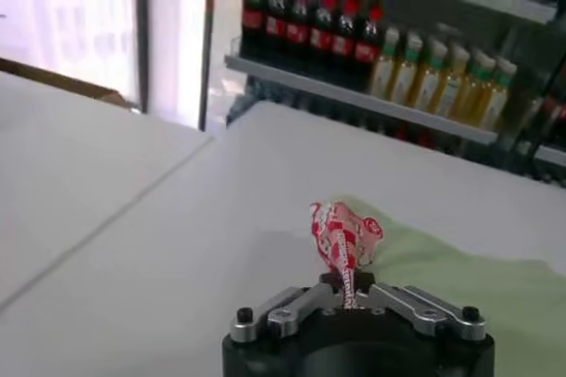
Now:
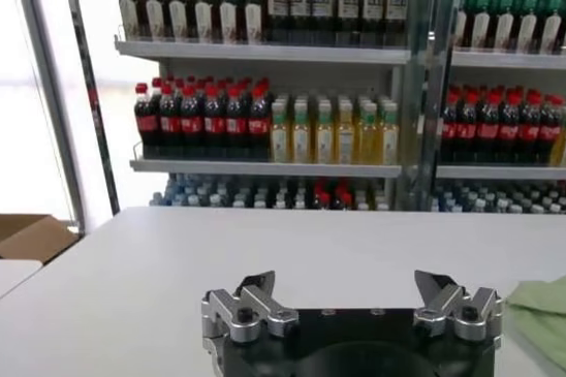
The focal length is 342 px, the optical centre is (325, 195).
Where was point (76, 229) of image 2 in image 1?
[138, 112]
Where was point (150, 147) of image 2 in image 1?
[249, 46]
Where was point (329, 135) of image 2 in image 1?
[435, 82]
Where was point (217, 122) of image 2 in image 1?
[325, 37]
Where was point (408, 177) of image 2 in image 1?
[500, 147]
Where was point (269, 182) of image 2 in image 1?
[349, 115]
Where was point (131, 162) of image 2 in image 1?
[226, 57]
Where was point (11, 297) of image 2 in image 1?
[190, 161]
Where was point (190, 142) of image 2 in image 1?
[291, 51]
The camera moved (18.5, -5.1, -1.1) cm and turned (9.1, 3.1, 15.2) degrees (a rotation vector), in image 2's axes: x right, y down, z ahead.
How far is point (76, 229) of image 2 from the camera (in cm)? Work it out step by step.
Same point in image 1: (138, 112)
Lens distortion: small
Without the rotation = (138, 112) rotated by (-9.1, -3.1, -15.2) degrees = (108, 220)
Disparity in x = 108 - 76 = 32 px
Pixels from centre = 108 - 325 = -217 px
Depth = (focal length * move right - pixels from centre * move ahead) / disparity = (342 * 18.5 - (-217) * (-1.1)) / 32 = (6327 - 238.7) / 32 = 6088.3 / 32 = 190.3 cm
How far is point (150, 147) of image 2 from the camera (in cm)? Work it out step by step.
Same point in image 1: (249, 46)
Lens distortion: small
Without the rotation = (249, 46) rotated by (-9.1, -3.1, -15.2) degrees = (205, 131)
Disparity in x = 205 - 150 = 55 px
Pixels from centre = 205 - 325 = -120 px
Depth = (focal length * move right - pixels from centre * move ahead) / disparity = (342 * 18.5 - (-120) * (-1.1)) / 55 = (6327 - 132) / 55 = 6195 / 55 = 112.6 cm
